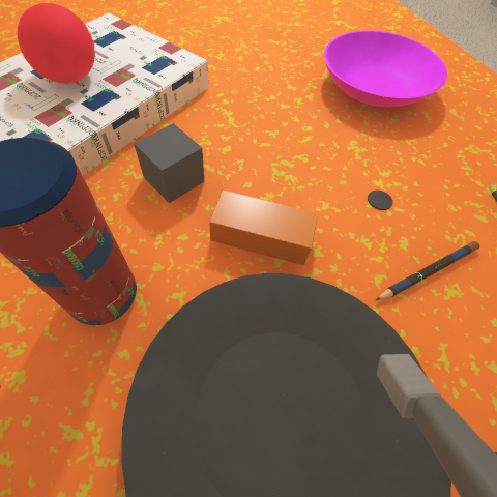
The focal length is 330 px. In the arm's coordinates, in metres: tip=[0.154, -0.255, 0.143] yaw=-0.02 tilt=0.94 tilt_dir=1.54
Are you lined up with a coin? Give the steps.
Coin: at (380, 200)
Spot straight below the gripper: (210, 417)
Gap right in the picture ~ 0.161 m
Gap up in the picture ~ 0.183 m
Picture right, in the arm's axes = (cos(yaw), sin(yaw)) = (cos(-0.02), sin(-0.02)) = (1.000, -0.020)
Picture up, in the arm's axes = (-sin(yaw), cos(yaw)) = (0.020, 1.000)
Move = gap right * picture right + gap up * picture up = 0.161 * (1.000, -0.020) + 0.183 * (0.020, 1.000) = (0.165, 0.180) m
New position = tip + move = (0.154, -0.255) + (0.165, 0.180) = (0.319, -0.075) m
Length of the move = sqrt(0.165**2 + 0.180**2) = 0.244 m
Lined up (within 0.02 m)? 0.244 >= 0.02, so no
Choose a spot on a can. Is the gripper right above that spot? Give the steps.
Can: at (46, 225)
Spot straight below the gripper: (210, 417)
Gap right in the picture ~ -0.069 m
Gap up in the picture ~ 0.069 m
Picture right, in the arm's axes = (cos(yaw), sin(yaw)) = (cos(-0.02), sin(-0.02)) = (1.000, -0.020)
Picture up, in the arm's axes = (-sin(yaw), cos(yaw)) = (0.020, 1.000)
Move = gap right * picture right + gap up * picture up = -0.069 * (1.000, -0.020) + 0.069 * (0.020, 1.000) = (-0.068, 0.070) m
New position = tip + move = (0.154, -0.255) + (-0.068, 0.070) = (0.086, -0.185) m
Length of the move = sqrt((-0.068)**2 + 0.070**2) = 0.098 m
Lined up (within 0.02 m)? 0.098 >= 0.02, so no
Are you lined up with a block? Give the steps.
Block: at (263, 227)
Spot straight below the gripper: (210, 417)
Gap right in the picture ~ 0.041 m
Gap up in the picture ~ 0.134 m
Picture right, in the arm's axes = (cos(yaw), sin(yaw)) = (cos(-0.02), sin(-0.02)) = (1.000, -0.020)
Picture up, in the arm's axes = (-sin(yaw), cos(yaw)) = (0.020, 1.000)
Move = gap right * picture right + gap up * picture up = 0.041 * (1.000, -0.020) + 0.134 * (0.020, 1.000) = (0.044, 0.133) m
New position = tip + move = (0.154, -0.255) + (0.044, 0.133) = (0.198, -0.122) m
Length of the move = sqrt(0.044**2 + 0.133**2) = 0.140 m
Lined up (within 0.02 m)? 0.140 >= 0.02, so no
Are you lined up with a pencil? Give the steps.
Pencil: at (429, 270)
Spot straight below the gripper: (210, 417)
Gap right in the picture ~ 0.179 m
Gap up in the picture ~ 0.104 m
Picture right, in the arm's axes = (cos(yaw), sin(yaw)) = (cos(-0.02), sin(-0.02)) = (1.000, -0.020)
Picture up, in the arm's axes = (-sin(yaw), cos(yaw)) = (0.020, 1.000)
Move = gap right * picture right + gap up * picture up = 0.179 * (1.000, -0.020) + 0.104 * (0.020, 1.000) = (0.181, 0.100) m
New position = tip + move = (0.154, -0.255) + (0.181, 0.100) = (0.335, -0.155) m
Length of the move = sqrt(0.181**2 + 0.100**2) = 0.207 m
Lined up (within 0.02 m)? 0.207 >= 0.02, so no
